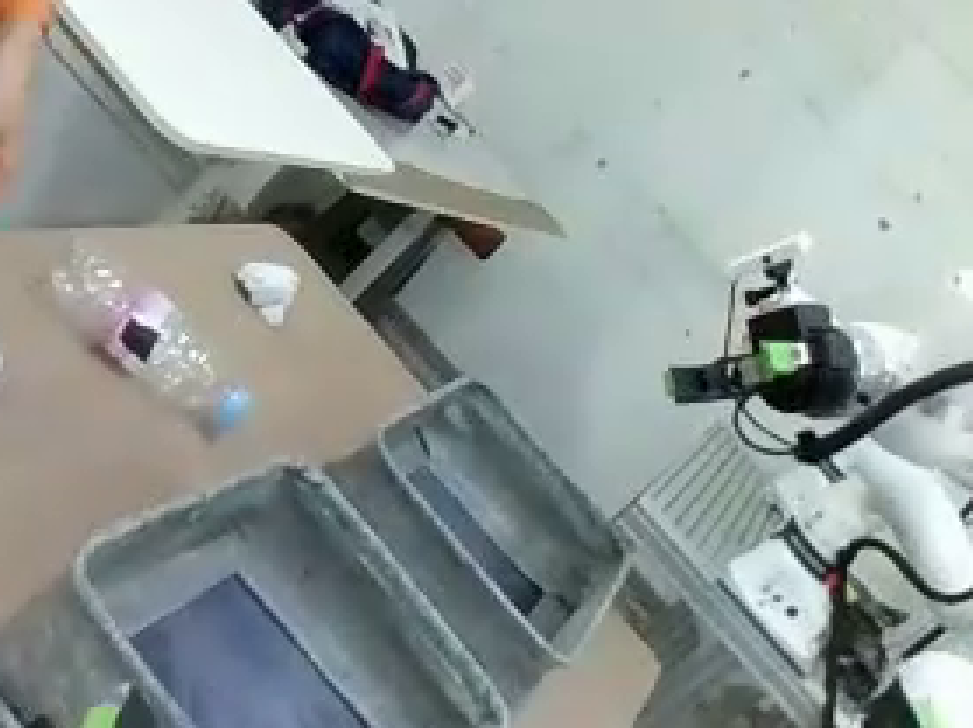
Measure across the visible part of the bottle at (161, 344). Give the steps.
Real size ≈ 17.9 cm
Edge pixels: (60, 266), (248, 412)
Size in the image = sqrt((248 - 60)^2 + (412 - 266)^2) = 238 px
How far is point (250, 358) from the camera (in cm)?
104.1
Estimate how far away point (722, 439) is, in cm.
293.0
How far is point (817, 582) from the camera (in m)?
2.103
